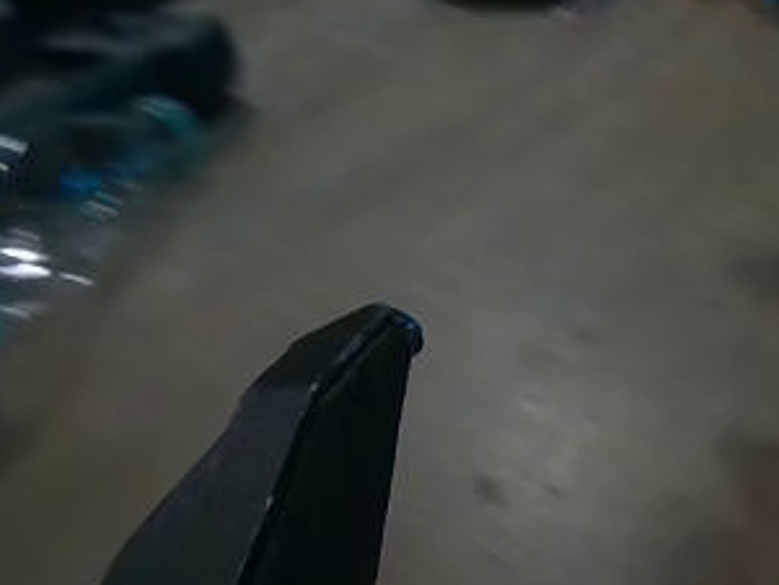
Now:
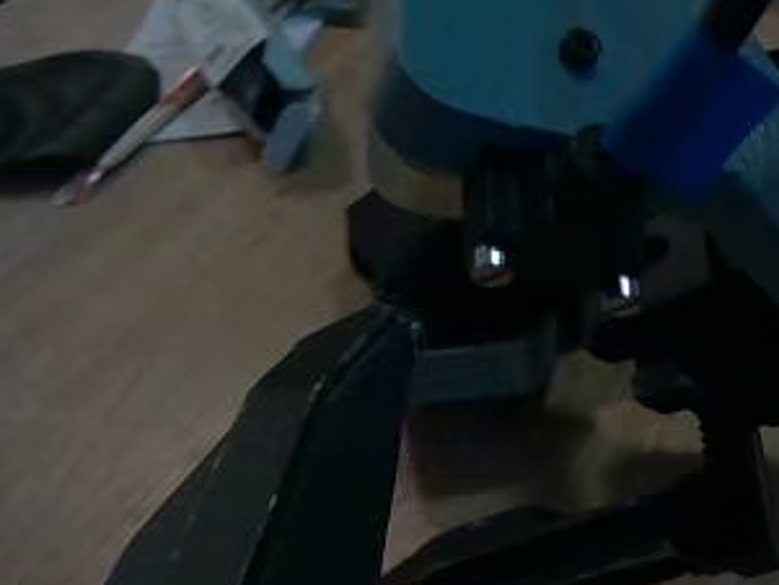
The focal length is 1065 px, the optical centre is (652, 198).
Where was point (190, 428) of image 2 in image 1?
[720, 222]
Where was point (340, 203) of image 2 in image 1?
out of view
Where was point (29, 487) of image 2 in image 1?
[579, 253]
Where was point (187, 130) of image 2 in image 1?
out of view
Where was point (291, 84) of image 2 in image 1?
out of view
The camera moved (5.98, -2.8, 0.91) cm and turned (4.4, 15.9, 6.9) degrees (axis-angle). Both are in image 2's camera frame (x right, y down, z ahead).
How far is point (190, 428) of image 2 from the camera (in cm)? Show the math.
In image 1: (720, 222)
Lens distortion: small
Corrected for the turn = (720, 222) rotated by (-4.4, -15.9, -6.9) degrees = (429, 315)
Parallax in x = 429 - 190 = 239 px
Pixels from centre = 429 - 652 = -223 px
Depth = (focal length × move right - pixels from centre × move ahead) / parallax = (1065 × 5.98 - (-223) × 0.91) / 239 = (6368.7 - (-202.93)) / 239 = 6571.63 / 239 = 27.5 cm
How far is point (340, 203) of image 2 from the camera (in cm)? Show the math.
In image 1: out of view, so can't triangulate
Estimated depth ≈ 35.9 cm
